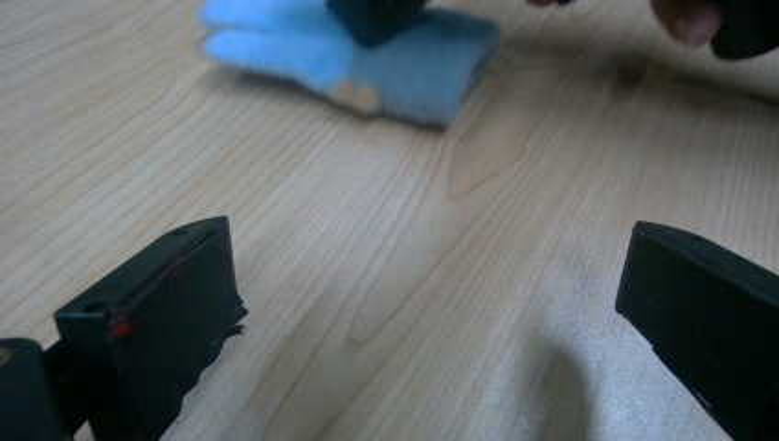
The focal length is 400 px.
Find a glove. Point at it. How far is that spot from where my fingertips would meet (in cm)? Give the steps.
Where the fingertips would meet: pixel (425, 243), depth ~ 11.2 cm
Glove: pixel (410, 78), depth ~ 14.2 cm
Forward = object depth - fingertip depth = 14.2 - 11.2 = 3.0 cm
Right of the fingertips ~ -0.2 cm
Down from the fingertips ~ -5.7 cm
Total distance = sqrt(forward**2 + right**2 + down**2) = sqrt(3.0**2 + (-0.2)**2 + (-5.7)**2) = 6.4 cm
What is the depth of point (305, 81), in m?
0.155
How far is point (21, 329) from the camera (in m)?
0.110
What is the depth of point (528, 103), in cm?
16.1
